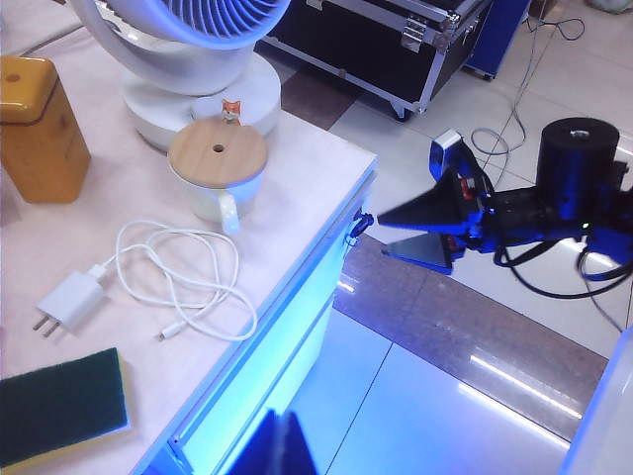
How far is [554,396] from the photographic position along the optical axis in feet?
4.049

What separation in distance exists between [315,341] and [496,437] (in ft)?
1.821

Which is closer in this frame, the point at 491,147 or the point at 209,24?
the point at 209,24

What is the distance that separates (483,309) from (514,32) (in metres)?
1.346

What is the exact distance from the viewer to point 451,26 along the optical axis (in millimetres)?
1524

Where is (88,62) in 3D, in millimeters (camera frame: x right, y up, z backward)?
(-357, 266, -681)

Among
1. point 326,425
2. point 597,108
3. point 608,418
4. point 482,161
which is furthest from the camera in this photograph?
point 597,108

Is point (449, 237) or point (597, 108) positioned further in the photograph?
point (597, 108)

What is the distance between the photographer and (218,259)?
497mm

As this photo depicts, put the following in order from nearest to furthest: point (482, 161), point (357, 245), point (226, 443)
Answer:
point (226, 443) < point (357, 245) < point (482, 161)

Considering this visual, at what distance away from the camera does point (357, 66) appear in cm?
182.6

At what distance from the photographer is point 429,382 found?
3.991 feet

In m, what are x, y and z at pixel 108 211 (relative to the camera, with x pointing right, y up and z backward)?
(-0.250, 0.032, -0.521)

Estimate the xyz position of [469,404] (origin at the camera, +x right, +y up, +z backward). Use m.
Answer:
(0.382, -0.438, -1.194)

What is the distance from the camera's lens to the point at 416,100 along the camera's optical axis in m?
1.790

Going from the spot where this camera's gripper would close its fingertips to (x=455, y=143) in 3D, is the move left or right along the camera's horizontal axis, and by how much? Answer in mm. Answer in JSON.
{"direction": "right", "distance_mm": 153}

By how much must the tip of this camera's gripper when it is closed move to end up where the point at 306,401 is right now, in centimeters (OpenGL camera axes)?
(-3.9, -37.7, -105.4)

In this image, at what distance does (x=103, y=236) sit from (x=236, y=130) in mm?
189

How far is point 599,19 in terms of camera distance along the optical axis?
2.760 metres

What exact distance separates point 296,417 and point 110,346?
0.789 meters

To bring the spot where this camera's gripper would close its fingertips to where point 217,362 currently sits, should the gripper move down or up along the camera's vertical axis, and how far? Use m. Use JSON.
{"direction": "down", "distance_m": 0.081}

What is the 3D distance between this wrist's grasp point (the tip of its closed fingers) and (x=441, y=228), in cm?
35.2

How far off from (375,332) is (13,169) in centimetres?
100.0

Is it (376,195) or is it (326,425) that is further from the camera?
(376,195)

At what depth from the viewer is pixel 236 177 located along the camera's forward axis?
1.530 feet

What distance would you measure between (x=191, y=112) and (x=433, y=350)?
98.2cm

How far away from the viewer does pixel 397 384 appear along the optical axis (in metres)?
1.204
